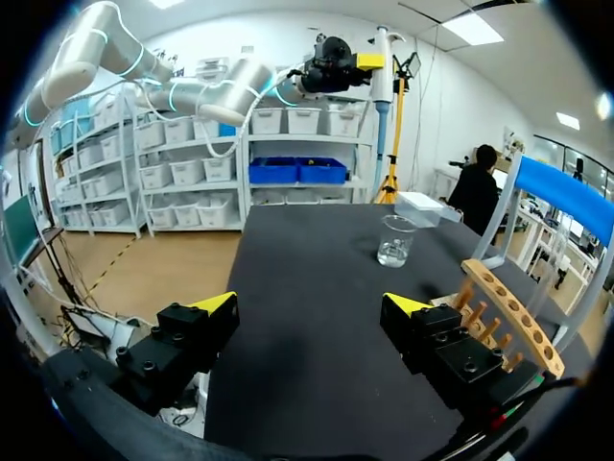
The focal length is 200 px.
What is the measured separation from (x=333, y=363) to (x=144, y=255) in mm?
2093

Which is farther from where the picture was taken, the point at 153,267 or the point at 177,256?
the point at 177,256

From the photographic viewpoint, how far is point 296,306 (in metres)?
0.266

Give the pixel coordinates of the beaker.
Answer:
[395, 240]

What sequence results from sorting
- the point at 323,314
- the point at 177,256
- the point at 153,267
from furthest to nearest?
the point at 177,256
the point at 153,267
the point at 323,314

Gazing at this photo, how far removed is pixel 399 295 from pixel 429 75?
9.803 ft

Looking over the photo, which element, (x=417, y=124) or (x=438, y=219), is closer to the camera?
(x=438, y=219)

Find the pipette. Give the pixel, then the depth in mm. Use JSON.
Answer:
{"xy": [384, 67], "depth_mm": 208}

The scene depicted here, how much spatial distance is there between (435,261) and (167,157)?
2631 mm

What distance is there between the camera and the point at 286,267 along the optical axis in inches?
13.70

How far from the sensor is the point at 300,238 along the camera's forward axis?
17.36 inches

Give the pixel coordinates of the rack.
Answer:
(508, 308)

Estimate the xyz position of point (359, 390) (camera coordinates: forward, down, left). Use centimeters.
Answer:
(15.4, 17.2, -5.0)

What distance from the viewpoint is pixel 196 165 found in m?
1.598

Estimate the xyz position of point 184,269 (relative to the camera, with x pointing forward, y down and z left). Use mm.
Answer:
(1399, 368, 1036)

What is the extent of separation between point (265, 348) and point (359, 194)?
2147mm

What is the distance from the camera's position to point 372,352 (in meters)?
0.197

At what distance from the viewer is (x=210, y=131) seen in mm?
1504

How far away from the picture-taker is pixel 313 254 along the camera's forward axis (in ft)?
1.269

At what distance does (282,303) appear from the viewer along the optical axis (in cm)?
27.2
